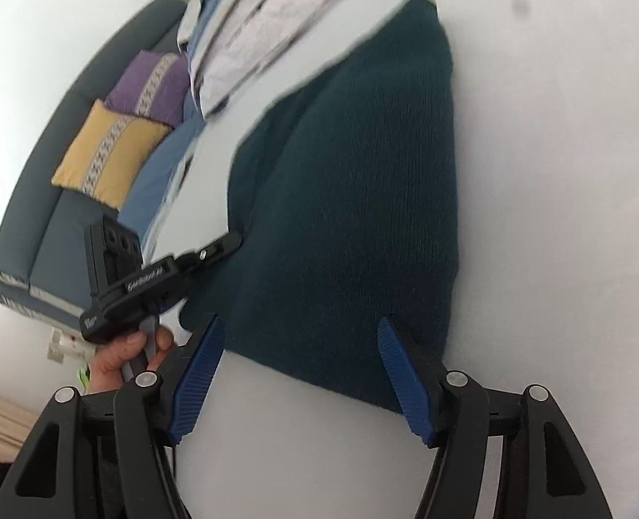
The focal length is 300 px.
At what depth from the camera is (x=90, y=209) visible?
108.5 centimetres

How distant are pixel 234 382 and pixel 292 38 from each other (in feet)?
1.960

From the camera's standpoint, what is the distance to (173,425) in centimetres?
6.0

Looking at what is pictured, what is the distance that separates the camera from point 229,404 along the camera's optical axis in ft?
0.839

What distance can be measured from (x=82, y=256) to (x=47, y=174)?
0.441 meters

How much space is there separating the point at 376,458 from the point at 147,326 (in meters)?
0.223

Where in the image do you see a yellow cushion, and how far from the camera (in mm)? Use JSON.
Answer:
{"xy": [109, 154], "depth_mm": 931}

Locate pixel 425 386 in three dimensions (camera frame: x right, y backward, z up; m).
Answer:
(0.029, -0.074, -0.035)

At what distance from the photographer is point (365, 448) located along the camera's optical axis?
5.63 inches

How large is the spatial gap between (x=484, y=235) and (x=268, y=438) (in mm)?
203

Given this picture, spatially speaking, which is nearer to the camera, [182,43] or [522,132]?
[522,132]

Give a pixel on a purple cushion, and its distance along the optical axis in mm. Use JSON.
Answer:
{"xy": [147, 85], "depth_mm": 966}

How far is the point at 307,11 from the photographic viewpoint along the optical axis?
39.6 centimetres

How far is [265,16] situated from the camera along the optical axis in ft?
1.461

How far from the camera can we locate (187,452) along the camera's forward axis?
292 millimetres

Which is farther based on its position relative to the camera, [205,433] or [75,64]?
[75,64]

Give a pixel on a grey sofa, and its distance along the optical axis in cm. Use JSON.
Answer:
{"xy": [64, 202], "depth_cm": 101.3}

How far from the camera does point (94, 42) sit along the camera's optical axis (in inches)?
42.16

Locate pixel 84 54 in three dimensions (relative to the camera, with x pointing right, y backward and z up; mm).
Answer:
(-1392, -1071, 1219)

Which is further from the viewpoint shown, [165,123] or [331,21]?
[165,123]
